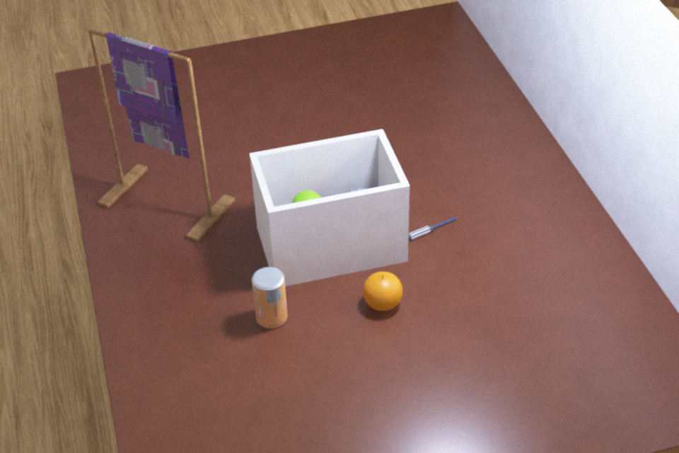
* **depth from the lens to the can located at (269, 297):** 7 ft
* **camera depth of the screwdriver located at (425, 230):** 8 ft
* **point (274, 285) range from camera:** 7 ft
